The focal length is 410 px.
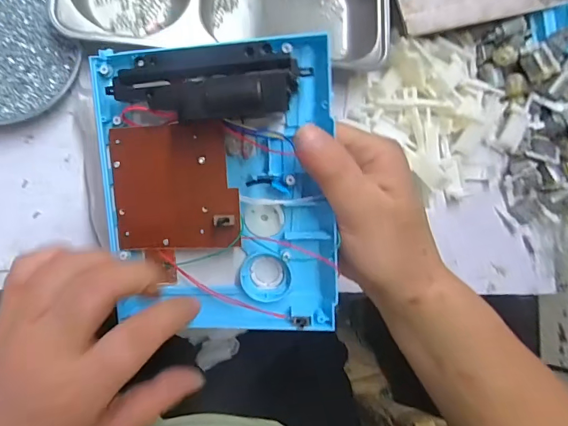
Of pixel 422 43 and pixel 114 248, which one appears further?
pixel 422 43

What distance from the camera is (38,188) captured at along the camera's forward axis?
31.0 cm

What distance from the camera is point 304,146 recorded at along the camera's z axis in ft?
0.69

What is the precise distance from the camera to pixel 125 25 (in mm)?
333

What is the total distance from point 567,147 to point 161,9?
41.0 centimetres

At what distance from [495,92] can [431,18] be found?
106 mm

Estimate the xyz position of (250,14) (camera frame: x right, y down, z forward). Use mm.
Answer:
(-33, -181, 373)

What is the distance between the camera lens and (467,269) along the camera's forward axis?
43.2 centimetres

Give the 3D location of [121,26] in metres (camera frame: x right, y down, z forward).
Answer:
(-0.140, -0.160, 0.331)

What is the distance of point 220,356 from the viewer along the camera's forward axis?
0.31 meters

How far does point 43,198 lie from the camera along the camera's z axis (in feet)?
1.02

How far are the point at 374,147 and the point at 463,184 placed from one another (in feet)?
0.76

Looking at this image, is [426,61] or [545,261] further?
[545,261]

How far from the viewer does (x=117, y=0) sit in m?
0.33

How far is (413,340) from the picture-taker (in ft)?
0.93

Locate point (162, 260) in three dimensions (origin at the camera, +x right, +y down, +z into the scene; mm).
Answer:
(-76, 30, 246)

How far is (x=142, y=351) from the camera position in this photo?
18.5 cm

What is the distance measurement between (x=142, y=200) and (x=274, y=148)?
8.3 cm

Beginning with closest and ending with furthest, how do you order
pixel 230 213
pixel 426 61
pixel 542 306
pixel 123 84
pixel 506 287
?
pixel 123 84, pixel 230 213, pixel 426 61, pixel 506 287, pixel 542 306

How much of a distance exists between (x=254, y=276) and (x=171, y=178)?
79 millimetres

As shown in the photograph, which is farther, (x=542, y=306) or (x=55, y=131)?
(x=542, y=306)

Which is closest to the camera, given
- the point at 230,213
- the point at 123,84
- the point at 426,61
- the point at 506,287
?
the point at 123,84

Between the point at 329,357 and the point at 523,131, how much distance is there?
0.30 m
